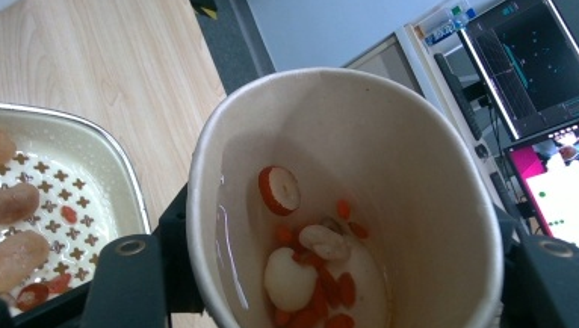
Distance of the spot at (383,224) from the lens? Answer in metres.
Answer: 0.116 m, roughly.
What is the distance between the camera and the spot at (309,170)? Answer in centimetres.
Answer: It's about 12.5 cm away.
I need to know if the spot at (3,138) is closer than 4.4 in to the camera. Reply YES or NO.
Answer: NO.
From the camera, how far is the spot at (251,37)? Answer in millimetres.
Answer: 1750 mm.
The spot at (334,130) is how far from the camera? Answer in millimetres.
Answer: The spot at (334,130) sits about 114 mm away.
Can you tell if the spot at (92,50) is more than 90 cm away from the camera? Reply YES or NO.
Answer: NO.
